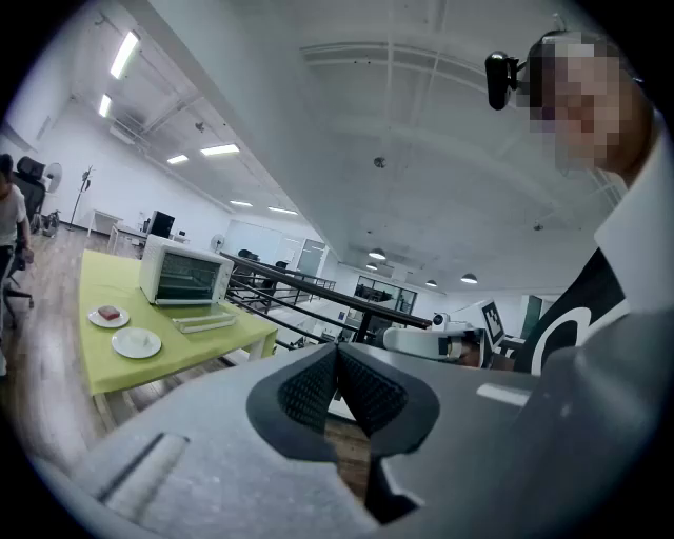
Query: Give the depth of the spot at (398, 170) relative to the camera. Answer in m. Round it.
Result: Approximately 2.75m.
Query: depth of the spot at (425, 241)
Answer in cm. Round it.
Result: Somewhere near 510cm.
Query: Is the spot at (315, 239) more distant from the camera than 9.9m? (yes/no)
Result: no
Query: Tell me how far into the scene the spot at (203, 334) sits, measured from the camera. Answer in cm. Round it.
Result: 50cm or so.
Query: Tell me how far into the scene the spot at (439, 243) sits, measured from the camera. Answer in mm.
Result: Roughly 4912mm.
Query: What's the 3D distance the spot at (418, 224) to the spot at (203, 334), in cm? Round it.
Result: About 507cm, straight-line.
